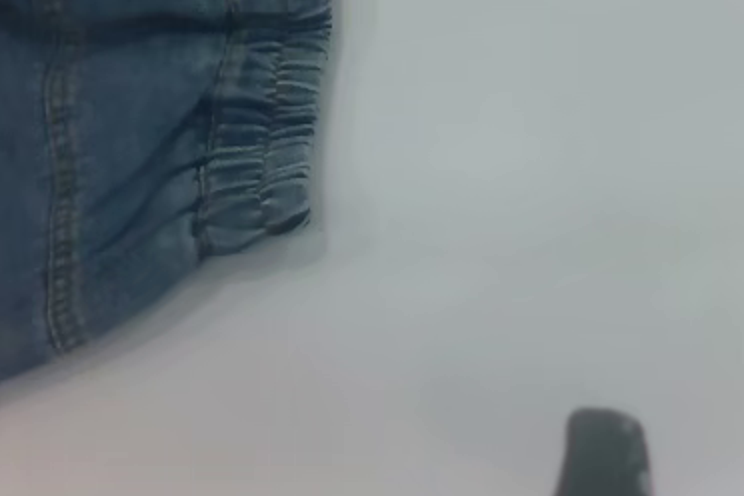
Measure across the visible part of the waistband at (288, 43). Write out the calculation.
Real span ≈ 4.1 cm
Edge pixels: (231, 37), (327, 48)
Span in pixels = √((327 - 231)² + (48 - 37)²) = 97 px
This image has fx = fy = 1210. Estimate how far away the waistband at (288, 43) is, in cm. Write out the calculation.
Distance from the camera = focal length · real span / span in pixels = 1210 · 4.1 / 97 = 51.1 cm
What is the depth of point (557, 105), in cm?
50.7
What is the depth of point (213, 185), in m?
0.479
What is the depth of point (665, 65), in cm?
51.7
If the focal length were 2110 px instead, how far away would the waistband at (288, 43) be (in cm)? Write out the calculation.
Distance from the camera = focal length · real span / span in pixels = 2110 · 4.1 / 97 = 89.2 cm
